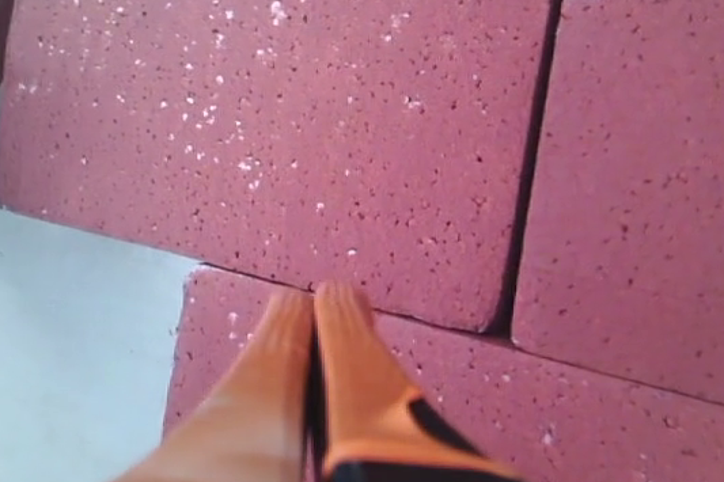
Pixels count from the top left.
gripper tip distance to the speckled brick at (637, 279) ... 128 mm
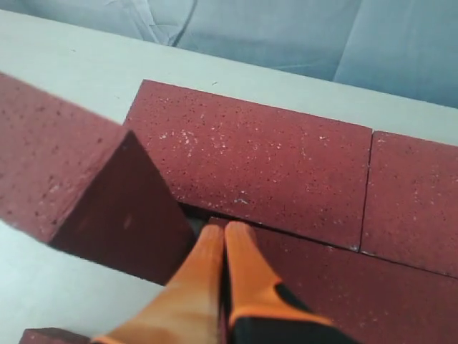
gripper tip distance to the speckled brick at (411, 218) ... 241 mm
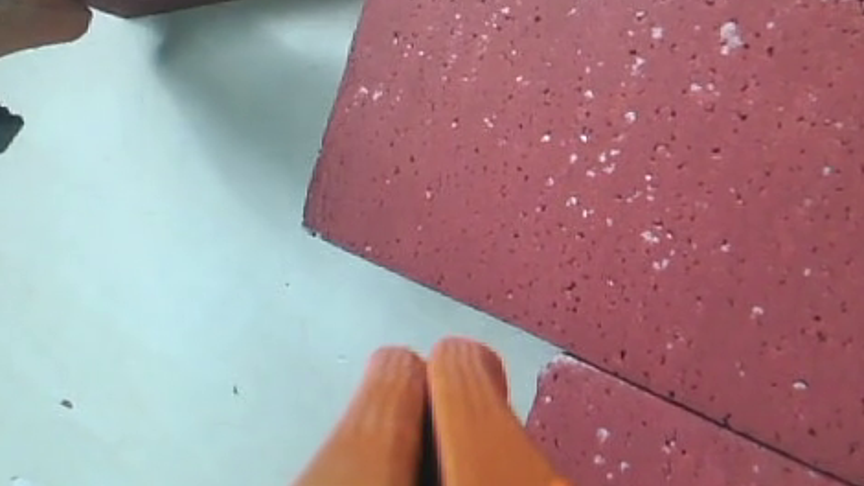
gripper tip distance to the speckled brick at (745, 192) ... 155 mm
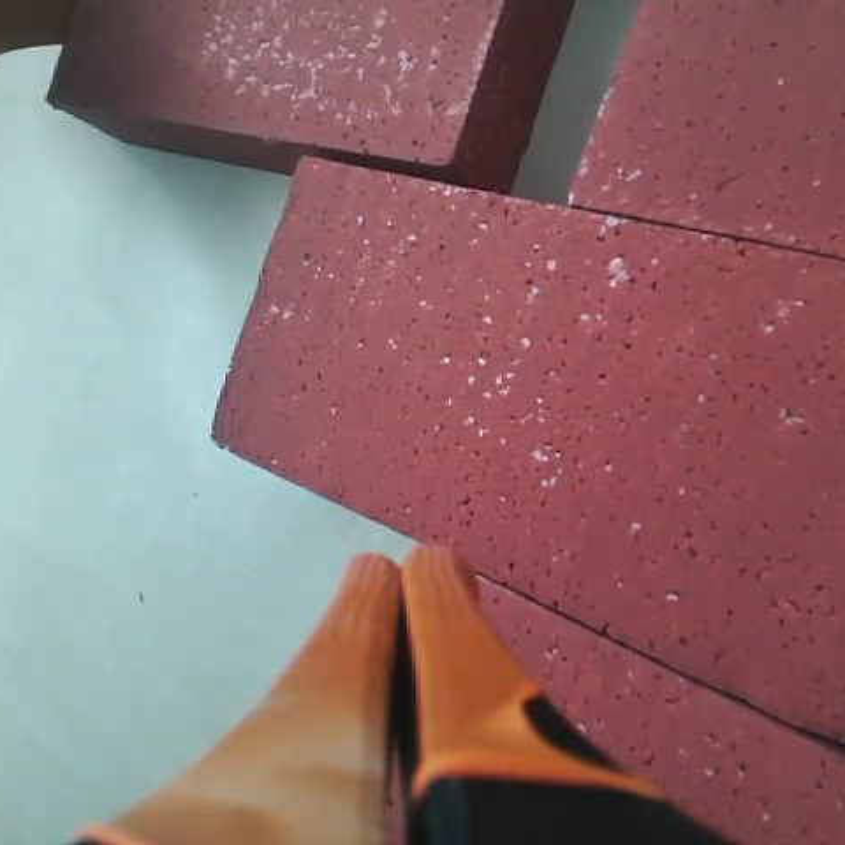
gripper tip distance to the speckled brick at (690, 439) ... 148 mm
